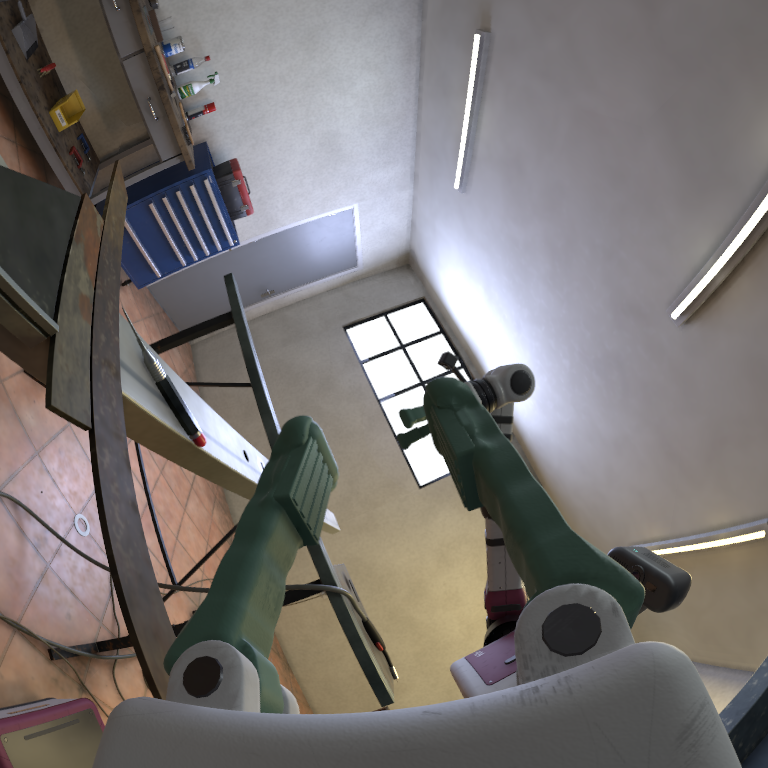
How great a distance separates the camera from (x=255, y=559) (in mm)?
82

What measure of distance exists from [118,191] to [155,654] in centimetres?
38.1

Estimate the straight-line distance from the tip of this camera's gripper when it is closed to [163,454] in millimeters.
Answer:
272

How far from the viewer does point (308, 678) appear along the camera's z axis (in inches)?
94.20

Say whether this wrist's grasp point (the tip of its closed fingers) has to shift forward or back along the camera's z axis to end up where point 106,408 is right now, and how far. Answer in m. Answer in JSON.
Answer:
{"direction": "forward", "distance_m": 0.045}

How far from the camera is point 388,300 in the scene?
395.9 cm

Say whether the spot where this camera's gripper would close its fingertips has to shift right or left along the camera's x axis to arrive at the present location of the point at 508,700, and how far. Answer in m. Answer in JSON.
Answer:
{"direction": "right", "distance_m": 0.016}

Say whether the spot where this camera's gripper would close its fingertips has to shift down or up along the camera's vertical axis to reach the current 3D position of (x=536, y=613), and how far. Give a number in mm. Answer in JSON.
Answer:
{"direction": "down", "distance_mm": 18}

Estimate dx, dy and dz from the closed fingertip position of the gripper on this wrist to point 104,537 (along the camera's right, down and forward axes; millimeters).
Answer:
(-131, 55, 2)

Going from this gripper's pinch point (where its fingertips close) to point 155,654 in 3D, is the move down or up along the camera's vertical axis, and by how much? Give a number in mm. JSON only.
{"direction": "down", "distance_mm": 107}

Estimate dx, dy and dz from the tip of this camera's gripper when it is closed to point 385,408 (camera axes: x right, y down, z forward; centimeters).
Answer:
(1.6, 20.8, 336.8)

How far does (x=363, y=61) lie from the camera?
1.98 m

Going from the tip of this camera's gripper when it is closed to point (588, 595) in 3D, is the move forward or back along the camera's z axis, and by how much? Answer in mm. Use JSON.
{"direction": "back", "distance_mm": 87}

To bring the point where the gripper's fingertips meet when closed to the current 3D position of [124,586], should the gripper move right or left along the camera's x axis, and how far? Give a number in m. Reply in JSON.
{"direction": "left", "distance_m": 0.118}

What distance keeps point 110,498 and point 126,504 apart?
0.047ft

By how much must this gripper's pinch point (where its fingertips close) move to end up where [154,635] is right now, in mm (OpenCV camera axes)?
(-107, 102, -4)

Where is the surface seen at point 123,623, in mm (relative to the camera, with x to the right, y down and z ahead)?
(-1043, 959, 1059)

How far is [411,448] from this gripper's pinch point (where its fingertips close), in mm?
3257

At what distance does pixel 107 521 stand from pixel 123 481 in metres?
0.03

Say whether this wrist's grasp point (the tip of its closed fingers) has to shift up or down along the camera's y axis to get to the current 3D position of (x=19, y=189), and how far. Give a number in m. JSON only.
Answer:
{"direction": "up", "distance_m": 0.125}
